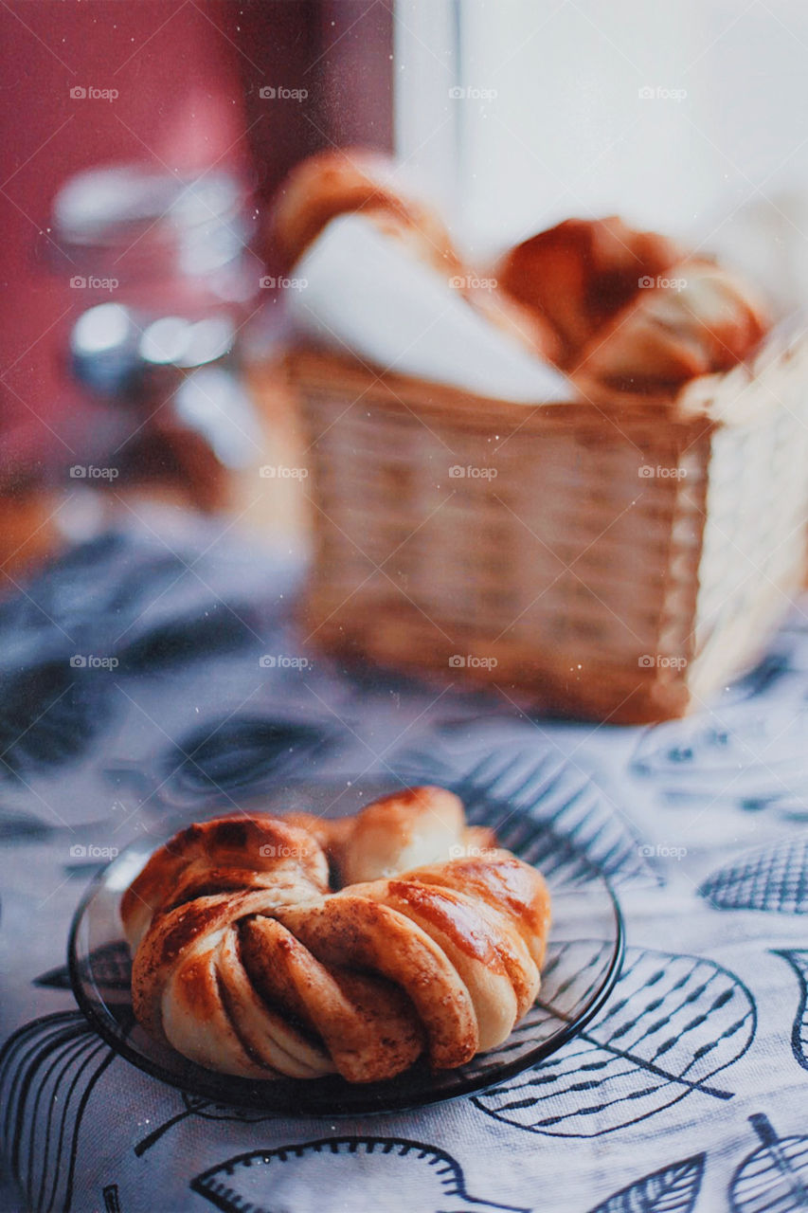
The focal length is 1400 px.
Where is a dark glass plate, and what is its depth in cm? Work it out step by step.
Position in the image: (413, 1088)
Edges: (73, 986), (621, 962)
Apparent size = √((621 − 73)² + (986 − 962)²) = 549 px
Physical size ≈ 16.1 cm
Depth = focal length × physical size / apparent size = 1400 × 16.1 / 549 = 41.1 cm
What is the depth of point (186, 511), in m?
0.453
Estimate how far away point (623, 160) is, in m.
0.432
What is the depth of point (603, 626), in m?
0.461
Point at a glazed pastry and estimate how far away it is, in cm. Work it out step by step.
Position in the image: (336, 940)
Edges: (133, 951), (547, 930)
Apparent size = √((547 − 133)² + (951 − 930)²) = 415 px
Physical size ≈ 11.6 cm
Depth = focal length × physical size / apparent size = 1400 × 11.6 / 415 = 39.1 cm
